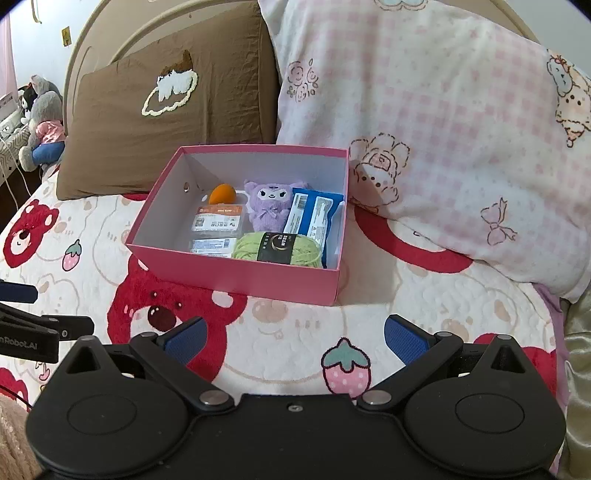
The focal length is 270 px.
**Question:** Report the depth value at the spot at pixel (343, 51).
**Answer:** 30.2 centimetres

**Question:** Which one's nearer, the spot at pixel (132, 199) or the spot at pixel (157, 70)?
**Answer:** The spot at pixel (157, 70)

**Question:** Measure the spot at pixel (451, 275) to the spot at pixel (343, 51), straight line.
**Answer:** 36.2 centimetres

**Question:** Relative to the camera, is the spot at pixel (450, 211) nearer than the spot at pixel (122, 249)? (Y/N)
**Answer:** Y

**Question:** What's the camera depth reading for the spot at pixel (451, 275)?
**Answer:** 37.6 centimetres

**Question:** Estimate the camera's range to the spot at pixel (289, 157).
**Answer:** 40.7 centimetres

